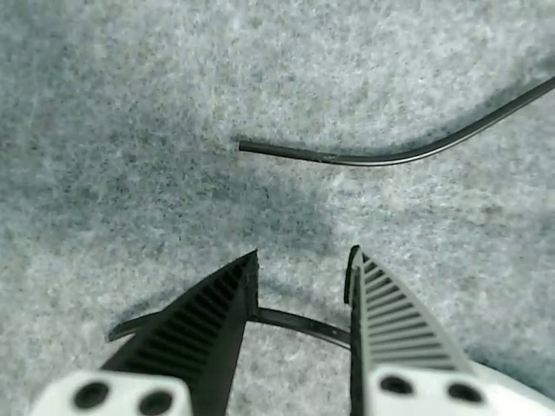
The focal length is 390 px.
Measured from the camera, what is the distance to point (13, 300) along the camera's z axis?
0.460 ft

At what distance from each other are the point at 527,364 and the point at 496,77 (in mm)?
100

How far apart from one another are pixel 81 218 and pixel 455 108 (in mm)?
130

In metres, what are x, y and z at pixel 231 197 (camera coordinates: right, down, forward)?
(-0.016, -0.004, 0.133)

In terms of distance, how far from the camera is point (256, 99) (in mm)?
129

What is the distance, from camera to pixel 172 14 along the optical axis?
0.125 m

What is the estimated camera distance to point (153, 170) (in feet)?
0.435

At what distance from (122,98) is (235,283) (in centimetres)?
7.2

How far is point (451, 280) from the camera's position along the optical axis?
0.135 metres

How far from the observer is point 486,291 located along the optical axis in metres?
0.135

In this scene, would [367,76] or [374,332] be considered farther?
[367,76]

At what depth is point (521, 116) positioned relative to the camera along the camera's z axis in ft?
0.421

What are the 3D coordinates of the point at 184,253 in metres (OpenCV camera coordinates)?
(-0.032, 0.016, 0.136)

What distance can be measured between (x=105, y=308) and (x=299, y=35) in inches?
4.50

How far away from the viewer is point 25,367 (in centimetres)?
14.5

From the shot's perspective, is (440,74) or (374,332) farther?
(440,74)

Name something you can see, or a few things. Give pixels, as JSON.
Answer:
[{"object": "black cord", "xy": [295, 326]}]
